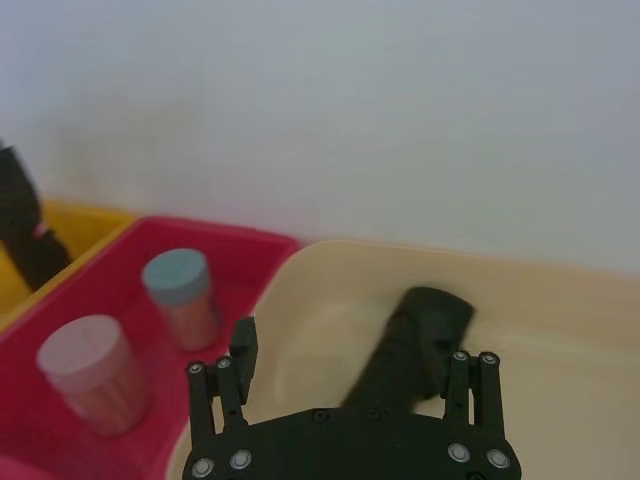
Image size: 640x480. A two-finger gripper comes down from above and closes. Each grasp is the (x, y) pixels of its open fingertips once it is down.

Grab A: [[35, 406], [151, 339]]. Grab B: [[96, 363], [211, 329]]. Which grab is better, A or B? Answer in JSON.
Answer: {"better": "A", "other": "finger_hits_object"}

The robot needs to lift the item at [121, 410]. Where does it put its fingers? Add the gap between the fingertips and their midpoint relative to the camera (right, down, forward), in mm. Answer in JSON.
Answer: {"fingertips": [[42, 403], [144, 340]], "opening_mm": 72, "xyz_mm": [-159, 94, 279]}

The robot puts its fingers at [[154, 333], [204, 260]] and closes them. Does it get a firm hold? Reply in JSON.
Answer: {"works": true}

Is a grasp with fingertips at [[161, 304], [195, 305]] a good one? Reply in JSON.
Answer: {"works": false, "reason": "too_narrow"}

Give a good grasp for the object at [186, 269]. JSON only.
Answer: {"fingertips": [[139, 308], [224, 279]]}

